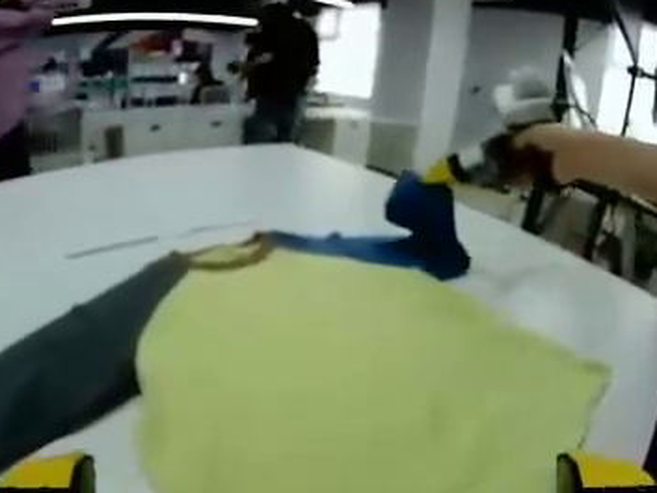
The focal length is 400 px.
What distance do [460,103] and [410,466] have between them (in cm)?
552.7

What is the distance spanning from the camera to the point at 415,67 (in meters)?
4.210

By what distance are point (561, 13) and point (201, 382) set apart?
5.498 m

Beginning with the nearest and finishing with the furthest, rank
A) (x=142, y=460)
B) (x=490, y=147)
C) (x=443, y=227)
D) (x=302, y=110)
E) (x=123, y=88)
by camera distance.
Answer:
(x=142, y=460) < (x=490, y=147) < (x=443, y=227) < (x=302, y=110) < (x=123, y=88)

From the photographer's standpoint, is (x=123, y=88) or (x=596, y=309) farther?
(x=123, y=88)

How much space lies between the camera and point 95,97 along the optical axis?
15.824ft

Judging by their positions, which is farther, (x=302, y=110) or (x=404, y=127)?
(x=404, y=127)

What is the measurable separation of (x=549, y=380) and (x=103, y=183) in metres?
0.843

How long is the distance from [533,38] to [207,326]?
539.9 cm

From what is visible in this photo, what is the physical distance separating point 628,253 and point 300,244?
2104mm

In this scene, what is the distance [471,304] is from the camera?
0.411m

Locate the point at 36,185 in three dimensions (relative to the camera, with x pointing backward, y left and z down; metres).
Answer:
(-0.718, 0.664, -0.162)

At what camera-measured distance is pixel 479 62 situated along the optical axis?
4.706 m

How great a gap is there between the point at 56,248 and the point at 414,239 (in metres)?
0.478

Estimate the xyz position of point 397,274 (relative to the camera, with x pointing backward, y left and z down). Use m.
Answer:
(-0.450, -0.079, 0.031)

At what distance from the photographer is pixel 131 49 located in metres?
4.955

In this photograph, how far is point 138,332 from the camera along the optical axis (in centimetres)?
30.1

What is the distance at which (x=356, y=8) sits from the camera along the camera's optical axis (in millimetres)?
5030

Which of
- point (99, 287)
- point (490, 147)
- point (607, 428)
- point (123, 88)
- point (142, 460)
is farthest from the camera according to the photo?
point (123, 88)

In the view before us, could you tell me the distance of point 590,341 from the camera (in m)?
0.364

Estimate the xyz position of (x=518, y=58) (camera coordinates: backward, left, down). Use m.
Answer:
(-4.279, -2.425, -2.495)

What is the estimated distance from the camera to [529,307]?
0.422 metres

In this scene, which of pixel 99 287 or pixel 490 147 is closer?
pixel 99 287
